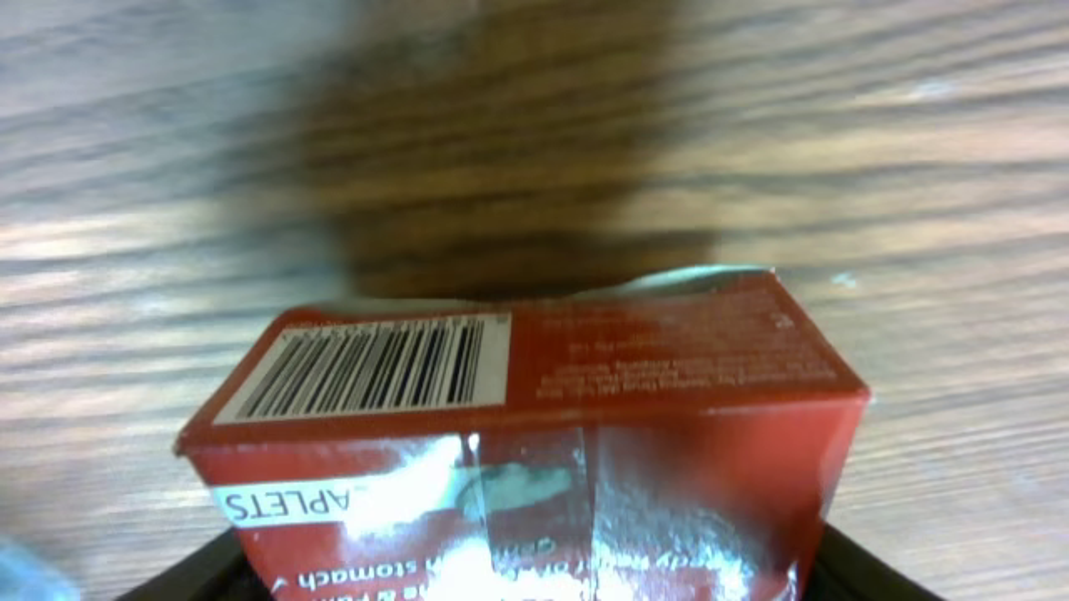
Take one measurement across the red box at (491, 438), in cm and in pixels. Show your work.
Actual span ≈ 7.2 cm
Edges: (177, 443), (850, 434)
Apparent span = √((850 − 177)² + (443 − 434)²) = 673 px
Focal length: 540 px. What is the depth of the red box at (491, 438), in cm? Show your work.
Distance from the camera = focal length × actual span / apparent span = 540 × 7.2 / 673 = 5.8 cm
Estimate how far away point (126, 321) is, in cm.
9.4
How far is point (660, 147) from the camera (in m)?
0.082
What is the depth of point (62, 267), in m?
0.087
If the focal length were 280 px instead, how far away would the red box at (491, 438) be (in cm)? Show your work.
Distance from the camera = focal length × actual span / apparent span = 280 × 7.2 / 673 = 3.0 cm
